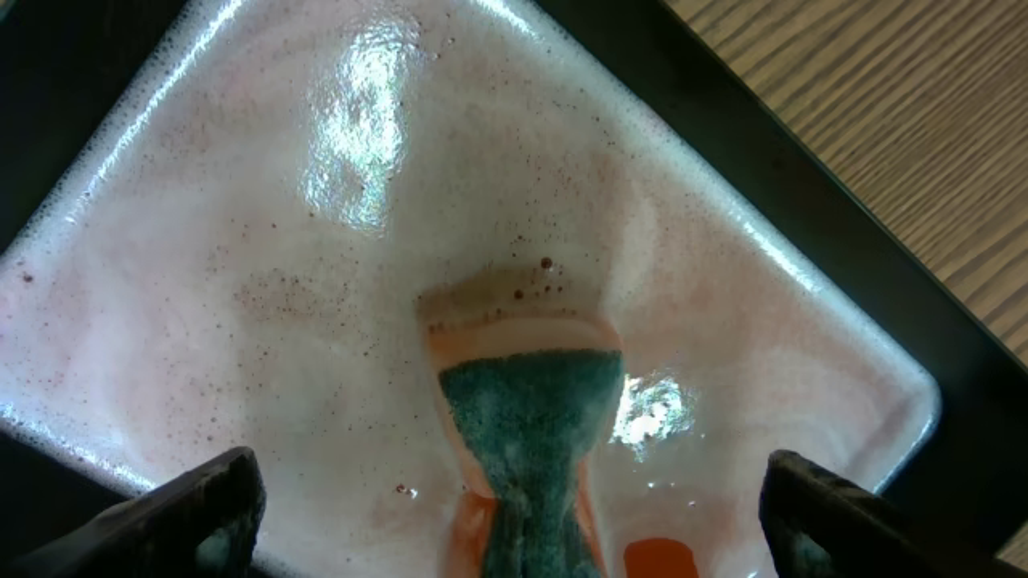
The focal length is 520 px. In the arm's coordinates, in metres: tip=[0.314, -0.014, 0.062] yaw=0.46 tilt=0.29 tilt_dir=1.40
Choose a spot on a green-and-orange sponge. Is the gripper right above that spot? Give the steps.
Green-and-orange sponge: pixel (530, 434)
Going straight down, the gripper lands at: (489, 415)
Gap right in the image ≈ 0.009 m
Gap up in the image ≈ -0.004 m
Image right, in the arm's axes = (cos(yaw), sin(yaw)) = (cos(0.46), sin(0.46)) = (0.896, 0.444)
Image up, in the arm's axes = (-sin(yaw), cos(yaw)) = (-0.444, 0.896)
Move = gap right × image right + gap up × image up = 0.009 × (0.896, 0.444) + (-0.004) × (-0.444, 0.896) = (0.010, 0.000) m
New position = tip + move = (0.314, -0.014) + (0.010, 0.000) = (0.324, -0.014) m
Length of the move = √(0.010² + 0.000²) = 0.010 m
Lined up (within 0.02 m)? 0.010 < 0.02, so yes
